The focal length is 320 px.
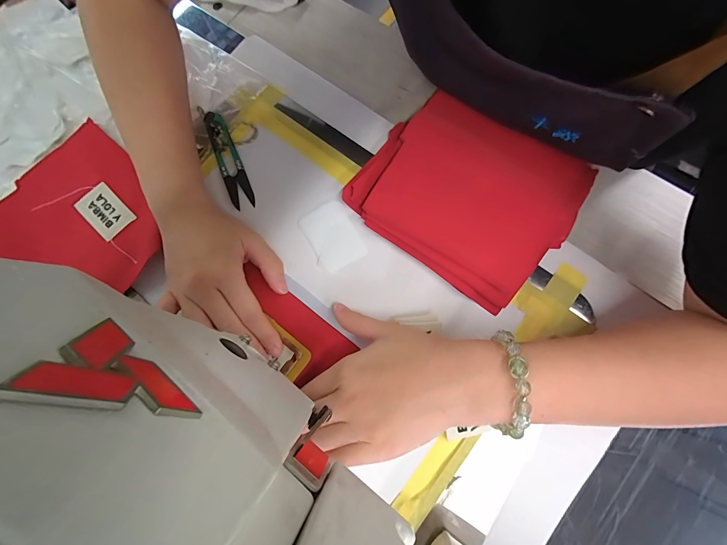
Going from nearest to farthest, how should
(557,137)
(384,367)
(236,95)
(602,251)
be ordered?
(384,367)
(557,137)
(602,251)
(236,95)

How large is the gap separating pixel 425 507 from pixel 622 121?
0.29 m

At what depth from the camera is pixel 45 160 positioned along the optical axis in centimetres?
30.4

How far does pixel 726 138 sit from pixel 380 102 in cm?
26.9

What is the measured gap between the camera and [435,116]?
298 mm

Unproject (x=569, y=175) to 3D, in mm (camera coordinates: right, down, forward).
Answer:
(186, -87, 288)

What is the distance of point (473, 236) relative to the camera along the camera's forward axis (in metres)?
0.27

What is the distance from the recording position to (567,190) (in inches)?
11.16

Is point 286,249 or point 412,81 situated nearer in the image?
point 286,249

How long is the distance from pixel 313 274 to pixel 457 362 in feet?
0.47

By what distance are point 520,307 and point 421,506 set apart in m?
0.17

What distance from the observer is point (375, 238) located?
11.49 inches

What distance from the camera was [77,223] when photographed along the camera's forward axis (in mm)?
301

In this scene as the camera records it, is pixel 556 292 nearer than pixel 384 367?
No

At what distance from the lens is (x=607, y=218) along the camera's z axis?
305 mm

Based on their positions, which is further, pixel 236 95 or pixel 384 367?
pixel 236 95

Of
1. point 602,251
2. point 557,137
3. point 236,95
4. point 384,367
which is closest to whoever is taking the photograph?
point 384,367

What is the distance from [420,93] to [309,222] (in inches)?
7.35

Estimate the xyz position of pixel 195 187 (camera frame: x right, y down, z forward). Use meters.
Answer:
(-0.148, -0.075, 0.283)

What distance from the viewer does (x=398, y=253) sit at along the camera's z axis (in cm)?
28.7

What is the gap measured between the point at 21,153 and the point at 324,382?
1.177 feet

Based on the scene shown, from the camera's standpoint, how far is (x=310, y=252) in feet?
0.95

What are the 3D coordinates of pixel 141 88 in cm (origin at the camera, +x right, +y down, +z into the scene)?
(-17.4, -14.4, 25.2)
